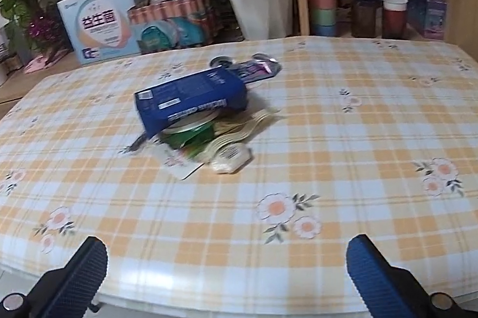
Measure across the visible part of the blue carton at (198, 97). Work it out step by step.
Physical span ≈ 14.5 cm
Opposite edges: (139, 115), (244, 84)
Apparent span = sqrt((244 - 139)^2 + (115 - 84)^2) = 109 px
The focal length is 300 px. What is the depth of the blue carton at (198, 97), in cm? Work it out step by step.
Distance = focal length * physical span / apparent span = 300 * 14.5 / 109 = 39.9 cm
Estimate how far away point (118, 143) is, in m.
0.437
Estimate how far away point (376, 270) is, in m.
0.083
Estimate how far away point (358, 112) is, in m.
0.401
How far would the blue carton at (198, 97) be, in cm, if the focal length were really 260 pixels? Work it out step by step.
Distance = focal length * physical span / apparent span = 260 * 14.5 / 109 = 34.6 cm
